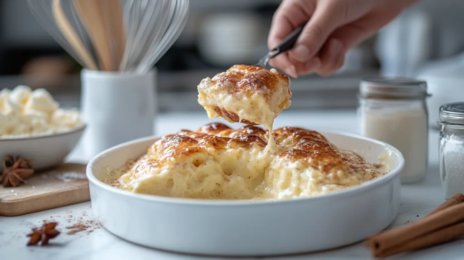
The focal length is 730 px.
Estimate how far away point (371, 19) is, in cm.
82.9
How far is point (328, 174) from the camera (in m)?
0.568
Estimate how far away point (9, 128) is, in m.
0.730
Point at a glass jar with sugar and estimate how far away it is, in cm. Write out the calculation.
Pixel: (397, 120)
Opposite edges: (377, 78), (422, 177)
Size in pixels = √((422 − 377)² + (177 − 78)²) = 109 px
Physical size ≈ 10.6 cm
Distance from the camera = focal length × physical size ÷ size in pixels = 730 × 10.6 ÷ 109 = 71.0 cm
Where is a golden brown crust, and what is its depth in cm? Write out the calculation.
Pixel: (243, 165)
Opposite edges: (109, 175), (380, 165)
Size in pixels = √((380 − 109)² + (175 − 165)²) = 271 px
Physical size ≈ 22.2 cm
Distance from the camera = focal length × physical size ÷ size in pixels = 730 × 22.2 ÷ 271 = 59.8 cm
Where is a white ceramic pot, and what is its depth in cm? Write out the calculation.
Pixel: (249, 215)
Opposite edges: (94, 213), (398, 208)
Size in pixels = √((398 − 94)² + (213 − 208)²) = 304 px
Physical size ≈ 22.0 cm
Distance from the camera = focal length × physical size ÷ size in pixels = 730 × 22.0 ÷ 304 = 52.8 cm
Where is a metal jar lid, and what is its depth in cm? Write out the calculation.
Pixel: (392, 88)
Opposite edges: (359, 87), (426, 89)
Size in pixels = √((426 − 359)² + (89 − 87)²) = 67 px
Physical size ≈ 6.5 cm
Distance from the camera = focal length × physical size ÷ size in pixels = 730 × 6.5 ÷ 67 = 70.8 cm
